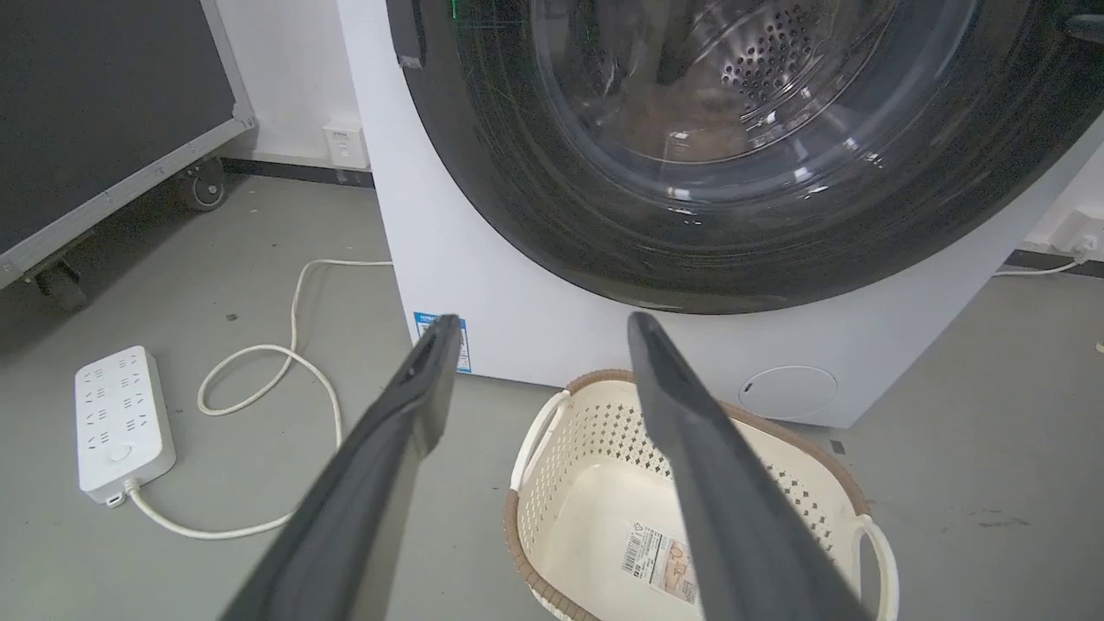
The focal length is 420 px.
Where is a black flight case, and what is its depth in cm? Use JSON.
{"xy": [96, 113], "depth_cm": 66.5}
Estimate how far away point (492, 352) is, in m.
0.573
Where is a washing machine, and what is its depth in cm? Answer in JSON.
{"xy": [517, 285], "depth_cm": 48.7}
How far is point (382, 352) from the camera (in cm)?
68.2
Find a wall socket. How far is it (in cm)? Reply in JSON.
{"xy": [345, 145], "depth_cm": 100.3}
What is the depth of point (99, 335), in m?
0.691
